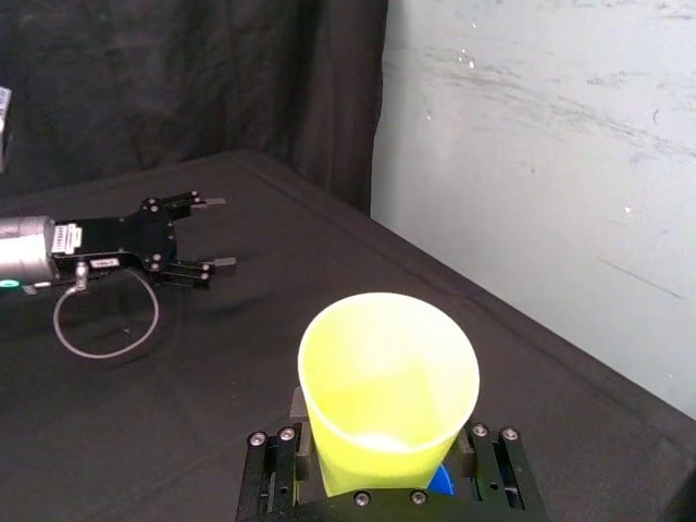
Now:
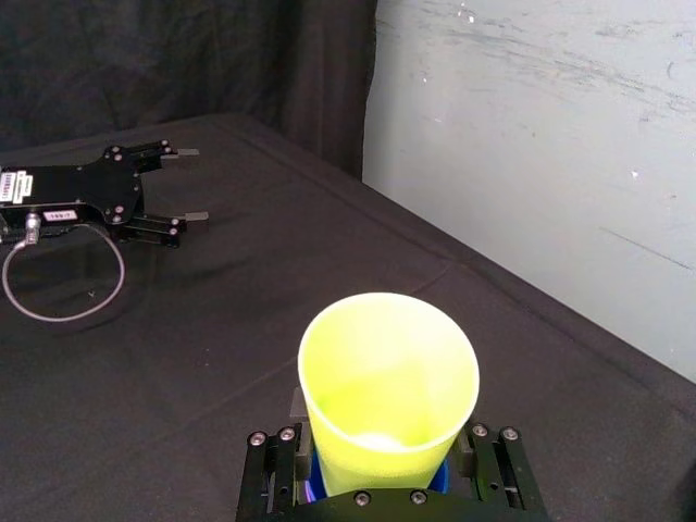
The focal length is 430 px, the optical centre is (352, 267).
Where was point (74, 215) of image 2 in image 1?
[117, 263]
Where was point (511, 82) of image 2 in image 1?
[510, 122]
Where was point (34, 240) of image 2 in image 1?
[83, 287]
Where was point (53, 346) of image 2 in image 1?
[94, 379]
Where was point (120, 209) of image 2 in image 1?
[157, 257]
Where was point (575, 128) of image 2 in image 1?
[571, 166]
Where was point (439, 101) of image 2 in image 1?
[443, 138]
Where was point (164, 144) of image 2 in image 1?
[194, 194]
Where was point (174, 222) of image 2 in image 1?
[205, 267]
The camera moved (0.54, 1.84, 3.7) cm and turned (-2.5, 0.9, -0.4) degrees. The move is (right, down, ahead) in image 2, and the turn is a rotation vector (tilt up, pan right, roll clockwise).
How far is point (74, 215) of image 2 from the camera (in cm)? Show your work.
Same point in image 1: (117, 263)
Lens distortion: small
Without the rotation = (117, 263) rotated by (2.5, -0.9, 0.4) degrees = (108, 242)
Parallax in x = 108 − 74 = 34 px
Pixels from centre = 108 − 352 = -244 px
Depth = (focal length × move right − pixels from centre × move ahead) ÷ parallax = (430 × 0.54 − (-244) × 3.7) ÷ 34 = (232.2 − (-902.8)) ÷ 34 = 1135 ÷ 34 = 33.4 cm
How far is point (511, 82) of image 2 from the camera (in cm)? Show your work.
Same point in image 1: (510, 122)
Lens distortion: small
Without the rotation = (510, 122) rotated by (2.5, -0.9, 0.4) degrees = (506, 103)
Parallax in y = 103 − 82 = 21 px
Pixels from centre = 103 − 267 = -164 px
Depth = (focal length × move down − pixels from centre × move ahead) ÷ parallax = (430 × 1.84 − (-164) × 3.7) ÷ 21 = (791.2 − (-606.8)) ÷ 21 = 1398 ÷ 21 = 66.6 cm
